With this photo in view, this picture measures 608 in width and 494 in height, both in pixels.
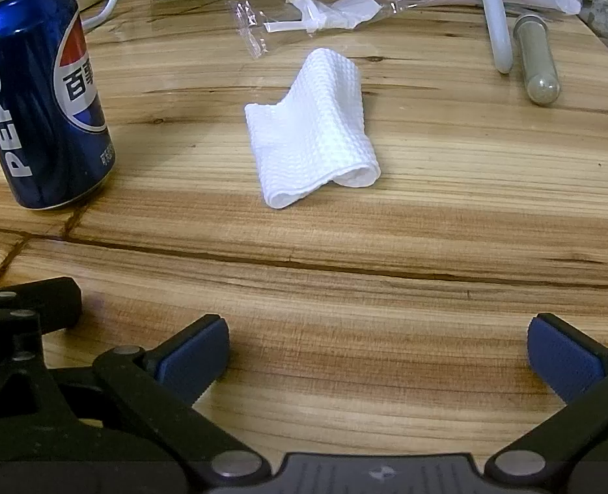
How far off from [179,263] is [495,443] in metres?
0.137

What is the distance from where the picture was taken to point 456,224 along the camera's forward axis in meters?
0.196

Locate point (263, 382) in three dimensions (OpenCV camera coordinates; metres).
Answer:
(-0.014, 0.043, 0.151)

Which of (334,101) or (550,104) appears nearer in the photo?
(334,101)

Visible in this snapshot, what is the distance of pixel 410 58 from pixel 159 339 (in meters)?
0.281

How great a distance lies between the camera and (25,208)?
0.752 feet

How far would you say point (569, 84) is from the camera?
29.6 centimetres

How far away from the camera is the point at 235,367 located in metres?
0.157

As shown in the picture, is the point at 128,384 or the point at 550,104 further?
the point at 550,104

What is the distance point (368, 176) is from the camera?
21.3 cm

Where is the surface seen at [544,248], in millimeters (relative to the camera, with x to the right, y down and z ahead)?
(97, 2, 180)

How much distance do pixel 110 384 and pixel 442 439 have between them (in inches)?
3.71

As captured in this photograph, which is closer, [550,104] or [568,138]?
[568,138]

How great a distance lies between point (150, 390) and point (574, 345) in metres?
0.093

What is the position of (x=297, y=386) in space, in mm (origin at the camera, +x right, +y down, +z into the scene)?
(-3, 44, 149)

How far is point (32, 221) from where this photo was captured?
23.1cm

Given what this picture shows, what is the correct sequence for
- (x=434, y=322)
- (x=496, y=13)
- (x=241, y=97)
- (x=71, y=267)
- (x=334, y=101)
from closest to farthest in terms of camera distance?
(x=434, y=322) < (x=71, y=267) < (x=334, y=101) < (x=496, y=13) < (x=241, y=97)

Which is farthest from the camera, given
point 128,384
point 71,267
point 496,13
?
point 496,13

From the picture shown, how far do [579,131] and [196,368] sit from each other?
9.75 inches

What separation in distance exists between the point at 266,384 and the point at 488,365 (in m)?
0.071

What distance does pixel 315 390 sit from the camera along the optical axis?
147 millimetres

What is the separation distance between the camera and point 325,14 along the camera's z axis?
0.384 metres

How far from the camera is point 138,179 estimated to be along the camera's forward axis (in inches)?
9.77
